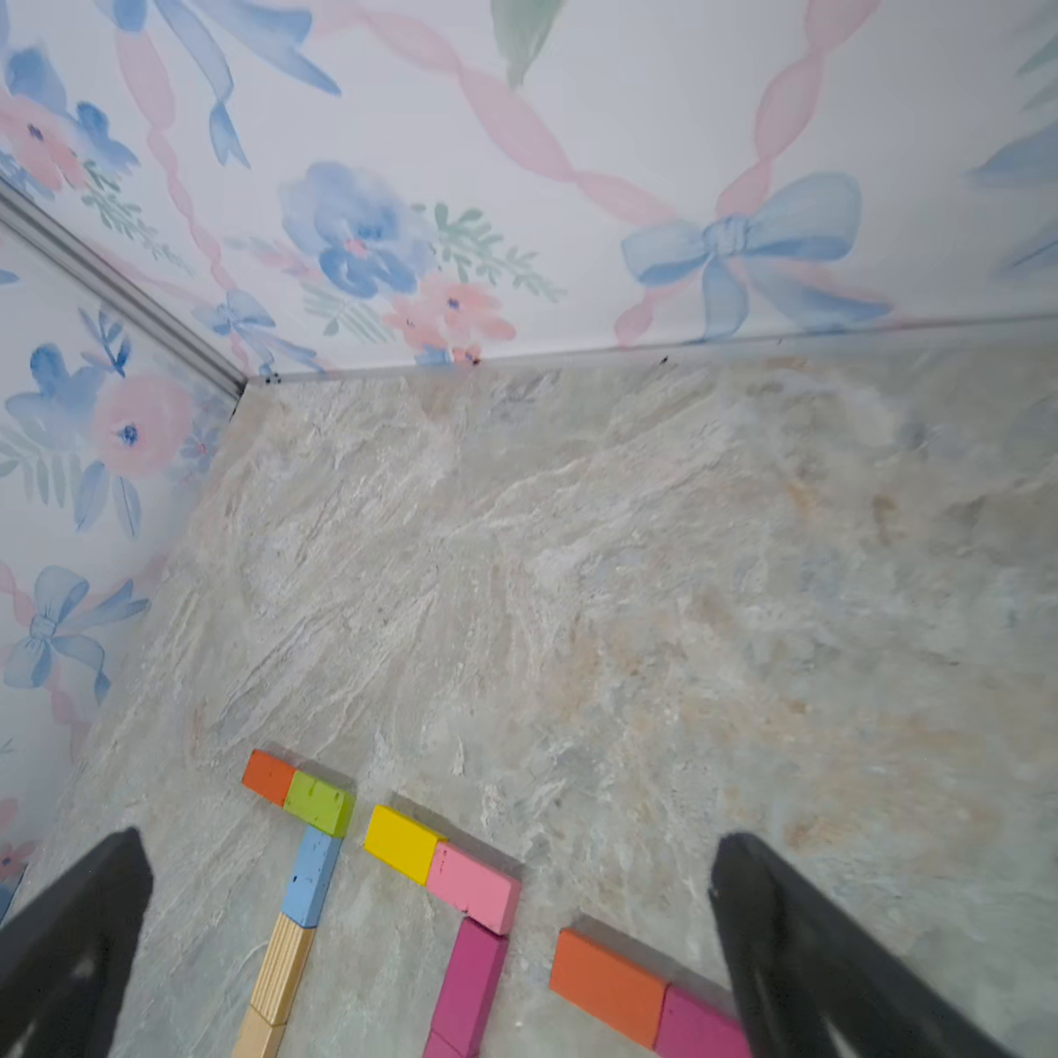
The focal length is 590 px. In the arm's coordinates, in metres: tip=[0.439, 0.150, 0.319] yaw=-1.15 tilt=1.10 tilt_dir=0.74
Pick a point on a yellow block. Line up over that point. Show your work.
Yellow block: pixel (404, 843)
Going straight down, the gripper lands at: (741, 904)
Offset right in the picture ~ -0.210 m
Offset up in the picture ~ 0.034 m
Picture right, in the arm's axes = (cos(yaw), sin(yaw)) = (cos(-1.15), sin(-1.15)) = (0.408, -0.913)
Picture up, in the arm's axes = (-sin(yaw), cos(yaw)) = (0.913, 0.408)
Move = offset right * picture right + offset up * picture up = -0.210 * (0.408, -0.913) + 0.034 * (0.913, 0.408) = (-0.055, 0.206) m
Target = tip + move = (0.439, 0.150) + (-0.055, 0.206) = (0.384, 0.356) m
Distance to move = sqrt((-0.055)**2 + 0.206**2) = 0.213 m
Lined up already (within 0.02 m)? 0.213 >= 0.02, so no
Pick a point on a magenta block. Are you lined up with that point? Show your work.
Magenta block: pixel (480, 949)
Going straight down, the gripper lands at: (741, 904)
Offset right in the picture ~ -0.152 m
Offset up in the picture ~ -0.023 m
Picture right, in the arm's axes = (cos(yaw), sin(yaw)) = (cos(-1.15), sin(-1.15)) = (0.408, -0.913)
Picture up, in the arm's axes = (-sin(yaw), cos(yaw)) = (0.913, 0.408)
Move = offset right * picture right + offset up * picture up = -0.152 * (0.408, -0.913) + (-0.023) * (0.913, 0.408) = (-0.083, 0.129) m
Target = tip + move = (0.439, 0.150) + (-0.083, 0.129) = (0.356, 0.279) m
Distance to move = sqrt((-0.083)**2 + 0.129**2) = 0.153 m
Lined up (within 0.02 m)? 0.153 >= 0.02, so no
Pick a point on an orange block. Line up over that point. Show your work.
Orange block: pixel (598, 979)
Going straight down, the gripper lands at: (741, 904)
Offset right in the picture ~ -0.079 m
Offset up in the picture ~ -0.034 m
Picture right, in the arm's axes = (cos(yaw), sin(yaw)) = (cos(-1.15), sin(-1.15)) = (0.408, -0.913)
Picture up, in the arm's axes = (-sin(yaw), cos(yaw)) = (0.913, 0.408)
Move = offset right * picture right + offset up * picture up = -0.079 * (0.408, -0.913) + (-0.034) * (0.913, 0.408) = (-0.063, 0.058) m
Target = tip + move = (0.439, 0.150) + (-0.063, 0.058) = (0.376, 0.208) m
Distance to move = sqrt((-0.063)**2 + 0.058**2) = 0.086 m
Lined up already (within 0.02 m)? 0.086 >= 0.02, so no
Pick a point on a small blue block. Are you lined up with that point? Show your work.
Small blue block: pixel (316, 861)
Going straight down, the gripper lands at: (741, 904)
Offset right in the picture ~ -0.292 m
Offset up in the picture ~ 0.025 m
Picture right, in the arm's axes = (cos(yaw), sin(yaw)) = (cos(-1.15), sin(-1.15)) = (0.408, -0.913)
Picture up, in the arm's axes = (-sin(yaw), cos(yaw)) = (0.913, 0.408)
Move = offset right * picture right + offset up * picture up = -0.292 * (0.408, -0.913) + 0.025 * (0.913, 0.408) = (-0.096, 0.277) m
Target = tip + move = (0.439, 0.150) + (-0.096, 0.277) = (0.343, 0.427) m
Distance to move = sqrt((-0.096)**2 + 0.277**2) = 0.293 m
Lined up (within 0.02 m)? 0.293 >= 0.02, so no
